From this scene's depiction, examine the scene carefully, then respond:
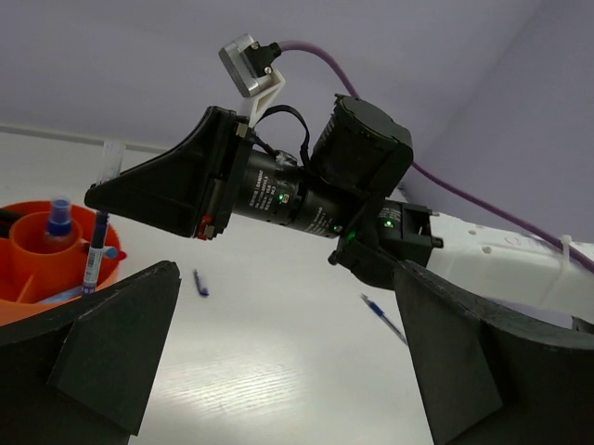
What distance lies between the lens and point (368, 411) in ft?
1.722

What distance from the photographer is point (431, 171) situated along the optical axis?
106.5cm

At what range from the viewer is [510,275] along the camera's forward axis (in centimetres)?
30.2

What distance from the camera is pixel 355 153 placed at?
265mm

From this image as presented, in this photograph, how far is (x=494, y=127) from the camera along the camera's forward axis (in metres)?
0.907

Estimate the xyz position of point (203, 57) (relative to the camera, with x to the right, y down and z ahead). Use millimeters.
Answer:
(-177, -316, 667)

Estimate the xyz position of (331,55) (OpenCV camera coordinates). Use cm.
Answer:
(6.7, -36.2, 75.7)

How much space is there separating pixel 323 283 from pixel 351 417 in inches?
9.13

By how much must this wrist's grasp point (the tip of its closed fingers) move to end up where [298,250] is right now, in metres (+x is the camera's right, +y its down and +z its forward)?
(0.003, 0.028, 0.549)

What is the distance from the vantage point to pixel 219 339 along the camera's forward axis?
19.82 inches

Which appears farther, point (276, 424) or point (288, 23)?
point (288, 23)

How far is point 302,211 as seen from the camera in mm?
297

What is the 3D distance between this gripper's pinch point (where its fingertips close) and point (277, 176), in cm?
14.8

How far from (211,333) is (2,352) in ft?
1.524

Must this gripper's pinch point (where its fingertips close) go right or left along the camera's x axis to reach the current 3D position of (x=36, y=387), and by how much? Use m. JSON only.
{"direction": "left", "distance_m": 0.046}

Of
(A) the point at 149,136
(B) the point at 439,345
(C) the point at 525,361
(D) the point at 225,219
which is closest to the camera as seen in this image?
(C) the point at 525,361

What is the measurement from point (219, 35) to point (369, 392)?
2.147ft

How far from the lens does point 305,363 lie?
0.534 metres

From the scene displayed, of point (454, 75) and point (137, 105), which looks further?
point (454, 75)

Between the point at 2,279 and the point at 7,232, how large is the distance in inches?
2.03

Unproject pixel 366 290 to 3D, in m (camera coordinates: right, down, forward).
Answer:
(0.128, 0.122, 0.702)

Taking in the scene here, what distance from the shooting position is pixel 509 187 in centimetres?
87.1

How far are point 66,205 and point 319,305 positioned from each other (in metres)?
0.409

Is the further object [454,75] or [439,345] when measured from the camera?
[454,75]

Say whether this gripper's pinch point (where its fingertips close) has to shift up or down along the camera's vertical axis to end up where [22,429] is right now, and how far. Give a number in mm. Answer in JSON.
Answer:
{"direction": "down", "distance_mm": 23}

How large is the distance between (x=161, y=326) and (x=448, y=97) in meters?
1.003

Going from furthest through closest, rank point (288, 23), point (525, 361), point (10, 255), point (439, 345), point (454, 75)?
1. point (454, 75)
2. point (288, 23)
3. point (10, 255)
4. point (439, 345)
5. point (525, 361)
